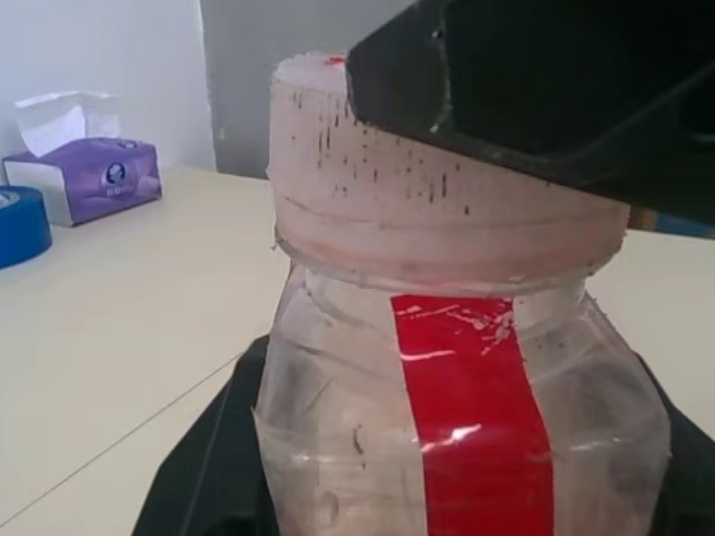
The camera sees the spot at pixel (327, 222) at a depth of 0.061 m.
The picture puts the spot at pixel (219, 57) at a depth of 0.813 m.
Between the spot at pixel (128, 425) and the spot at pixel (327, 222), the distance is 0.274 m.
